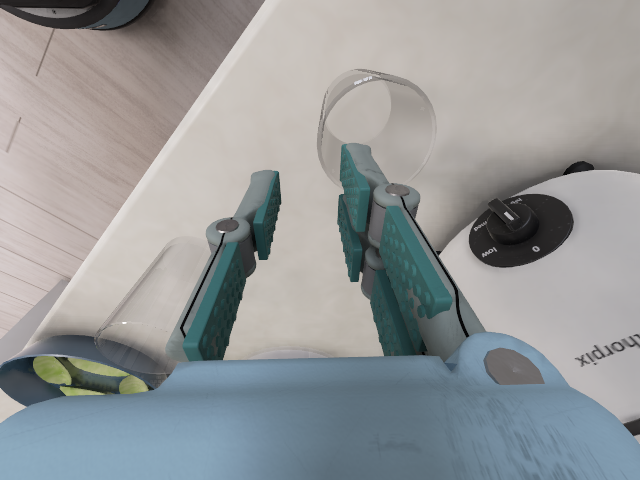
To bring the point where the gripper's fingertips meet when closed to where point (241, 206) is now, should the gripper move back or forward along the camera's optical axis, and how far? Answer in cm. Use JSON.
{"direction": "back", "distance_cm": 2.0}

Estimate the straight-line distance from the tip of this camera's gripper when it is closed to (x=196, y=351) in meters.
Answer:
0.083

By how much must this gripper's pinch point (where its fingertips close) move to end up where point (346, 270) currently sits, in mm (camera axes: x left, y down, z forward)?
(-35, 52, 191)

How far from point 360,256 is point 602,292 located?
0.524 feet

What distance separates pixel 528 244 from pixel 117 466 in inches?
9.99

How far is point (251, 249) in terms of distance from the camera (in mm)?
100

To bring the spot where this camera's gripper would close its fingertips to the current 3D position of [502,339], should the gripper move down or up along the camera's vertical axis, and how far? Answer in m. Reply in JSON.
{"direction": "down", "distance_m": 0.033}

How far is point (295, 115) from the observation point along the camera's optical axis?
22.1 cm

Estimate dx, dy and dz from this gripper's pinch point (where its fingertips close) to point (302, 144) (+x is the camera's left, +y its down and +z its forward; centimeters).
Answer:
(1.0, -6.3, 10.5)

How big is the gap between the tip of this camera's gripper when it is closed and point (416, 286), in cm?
7.7

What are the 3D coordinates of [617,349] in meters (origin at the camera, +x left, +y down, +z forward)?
(-0.154, 0.057, 0.145)

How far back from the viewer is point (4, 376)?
385 mm

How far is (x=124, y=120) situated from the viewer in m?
1.066

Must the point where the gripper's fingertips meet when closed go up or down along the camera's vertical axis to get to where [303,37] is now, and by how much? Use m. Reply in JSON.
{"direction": "up", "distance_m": 0.122}

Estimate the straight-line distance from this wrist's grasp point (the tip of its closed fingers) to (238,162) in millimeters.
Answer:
141

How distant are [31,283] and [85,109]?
1165 millimetres

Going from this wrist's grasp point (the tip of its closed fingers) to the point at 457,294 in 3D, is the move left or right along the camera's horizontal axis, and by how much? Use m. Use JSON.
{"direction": "right", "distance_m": 0.032}

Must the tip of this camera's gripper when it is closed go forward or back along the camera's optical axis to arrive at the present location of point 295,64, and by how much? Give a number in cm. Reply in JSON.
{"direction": "forward", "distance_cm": 7.1}

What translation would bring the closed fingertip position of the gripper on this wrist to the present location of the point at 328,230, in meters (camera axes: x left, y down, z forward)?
(-0.013, 0.007, 0.158)

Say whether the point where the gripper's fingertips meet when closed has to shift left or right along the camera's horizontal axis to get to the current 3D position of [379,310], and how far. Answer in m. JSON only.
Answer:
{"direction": "right", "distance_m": 0.025}
